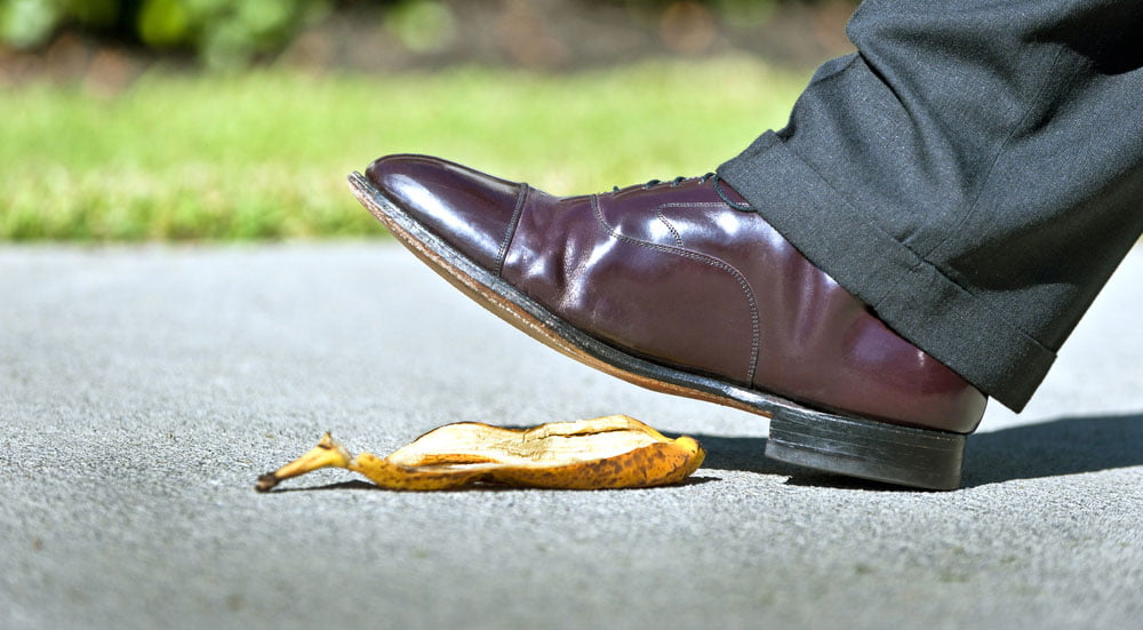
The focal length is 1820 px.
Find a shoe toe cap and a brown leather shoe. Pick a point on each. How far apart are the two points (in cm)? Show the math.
Shoe toe cap: pixel (450, 202), depth ≈ 79.1 cm
Brown leather shoe: pixel (688, 311), depth ≈ 78.5 cm
Difference across the image ≈ 11.4 cm
Depth difference = 79.1 - 78.5 = 0.6 cm
Straight-line distance = sqrt(difference across the image^2 + depth difference^2) = sqrt(11.4^2 + 0.6^2) = 11.4 cm
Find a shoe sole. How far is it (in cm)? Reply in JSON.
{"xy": [783, 415], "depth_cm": 78.2}
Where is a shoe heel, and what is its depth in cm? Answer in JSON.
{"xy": [866, 447], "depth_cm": 77.5}
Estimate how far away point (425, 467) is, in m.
0.74
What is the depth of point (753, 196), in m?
0.78
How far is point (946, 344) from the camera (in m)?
0.77
